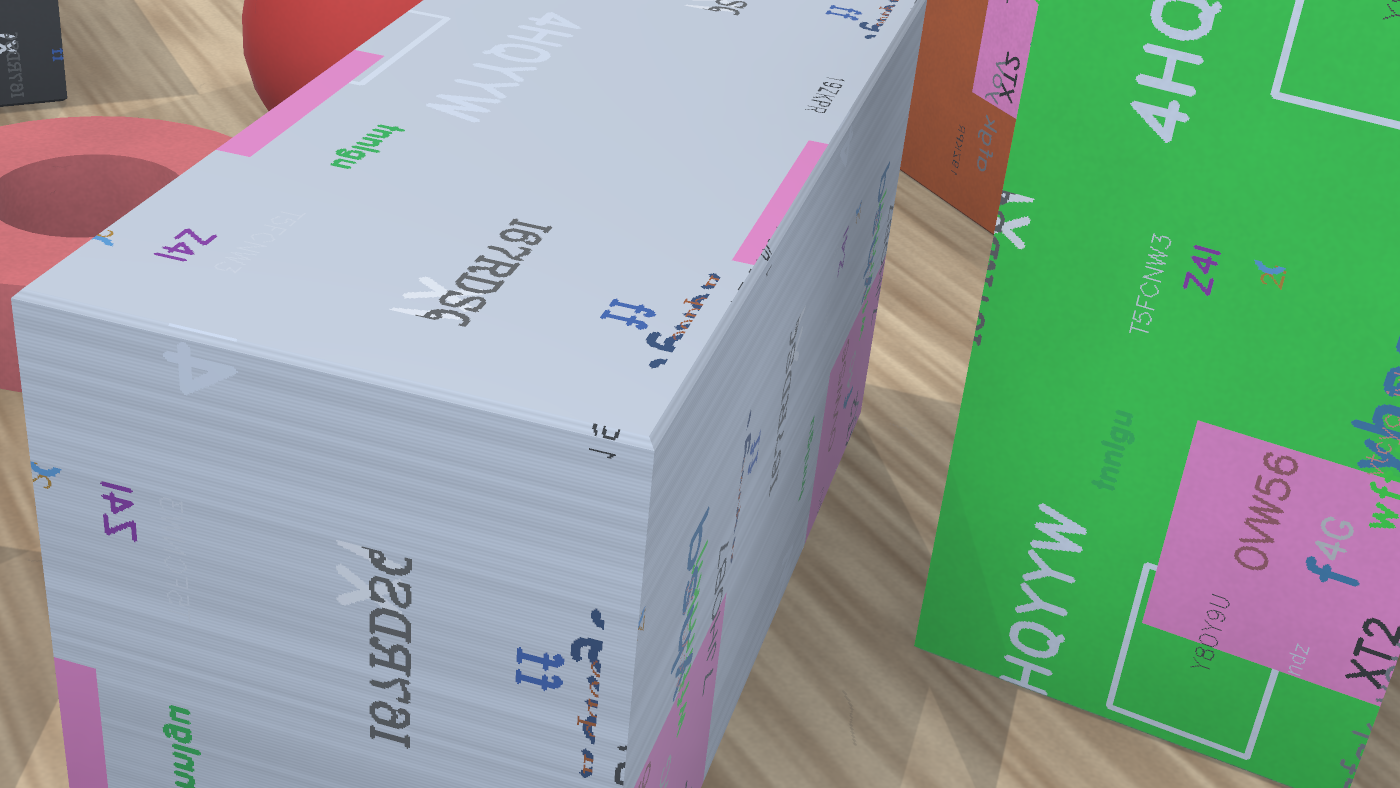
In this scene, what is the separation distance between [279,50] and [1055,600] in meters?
0.179

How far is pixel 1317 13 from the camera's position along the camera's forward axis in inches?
7.39

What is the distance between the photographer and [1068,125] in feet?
0.673

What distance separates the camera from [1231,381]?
210mm

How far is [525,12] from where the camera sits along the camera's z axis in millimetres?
239

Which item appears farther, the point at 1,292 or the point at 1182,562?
the point at 1,292

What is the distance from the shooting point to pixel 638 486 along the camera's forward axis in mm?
155

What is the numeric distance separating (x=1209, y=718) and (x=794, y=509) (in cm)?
6.0

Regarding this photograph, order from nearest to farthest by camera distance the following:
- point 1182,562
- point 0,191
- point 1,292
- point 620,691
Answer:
point 620,691 → point 1182,562 → point 1,292 → point 0,191

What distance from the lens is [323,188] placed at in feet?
0.616

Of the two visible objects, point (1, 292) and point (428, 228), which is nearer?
point (428, 228)

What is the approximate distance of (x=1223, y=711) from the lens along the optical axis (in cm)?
23.0

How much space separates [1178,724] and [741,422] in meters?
0.082

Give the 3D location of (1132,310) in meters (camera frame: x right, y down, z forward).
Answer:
(0.050, -0.010, 0.211)

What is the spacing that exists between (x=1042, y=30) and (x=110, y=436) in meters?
0.108

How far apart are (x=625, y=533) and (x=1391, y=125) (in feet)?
0.308

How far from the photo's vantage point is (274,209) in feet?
0.600

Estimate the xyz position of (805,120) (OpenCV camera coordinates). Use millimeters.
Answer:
(13, -33, 216)

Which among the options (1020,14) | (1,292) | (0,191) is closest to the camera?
(1,292)

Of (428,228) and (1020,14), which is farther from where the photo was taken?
(1020,14)

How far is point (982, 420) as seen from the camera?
22.7 cm

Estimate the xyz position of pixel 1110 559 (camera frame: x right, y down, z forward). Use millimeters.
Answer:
(51, 21, 227)

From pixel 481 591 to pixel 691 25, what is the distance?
102 mm
